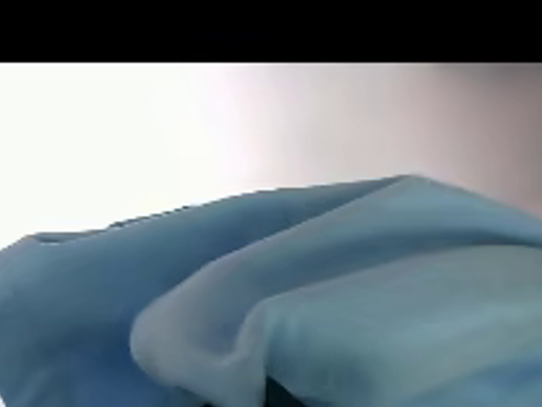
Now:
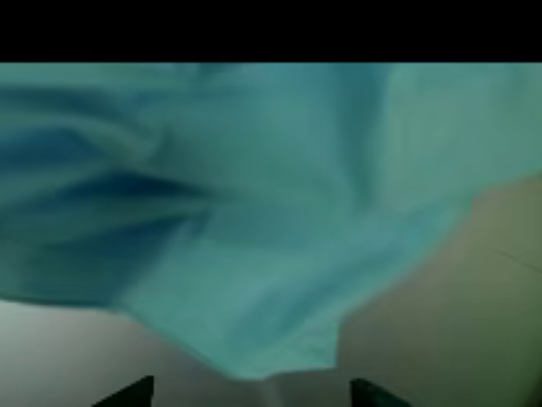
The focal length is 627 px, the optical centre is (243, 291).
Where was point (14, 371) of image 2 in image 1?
out of view
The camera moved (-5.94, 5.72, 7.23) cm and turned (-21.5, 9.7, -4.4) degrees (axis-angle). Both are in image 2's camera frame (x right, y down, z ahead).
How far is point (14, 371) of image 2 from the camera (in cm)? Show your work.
In image 1: out of view, so can't triangulate
Depth by eye ≈ 26.6 cm
